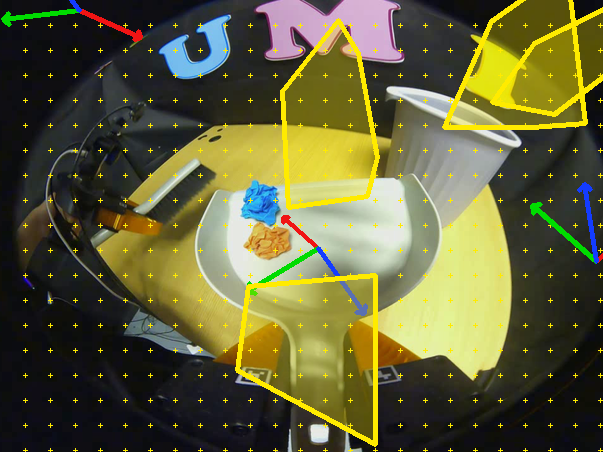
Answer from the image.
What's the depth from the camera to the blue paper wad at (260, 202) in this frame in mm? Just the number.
197
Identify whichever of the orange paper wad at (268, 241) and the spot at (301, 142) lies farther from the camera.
spot at (301, 142)
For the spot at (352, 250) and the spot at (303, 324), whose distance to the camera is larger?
spot at (352, 250)
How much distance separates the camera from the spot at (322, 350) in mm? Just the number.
87
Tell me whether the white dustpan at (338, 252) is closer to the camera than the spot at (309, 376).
No.
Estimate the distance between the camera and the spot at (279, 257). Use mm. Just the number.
174
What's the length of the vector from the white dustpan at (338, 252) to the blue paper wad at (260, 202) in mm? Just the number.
94
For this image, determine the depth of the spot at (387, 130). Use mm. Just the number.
321
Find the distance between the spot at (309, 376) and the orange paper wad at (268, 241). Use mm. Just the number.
134
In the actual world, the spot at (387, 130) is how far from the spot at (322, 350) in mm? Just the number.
399
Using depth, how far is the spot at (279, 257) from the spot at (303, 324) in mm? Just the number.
78
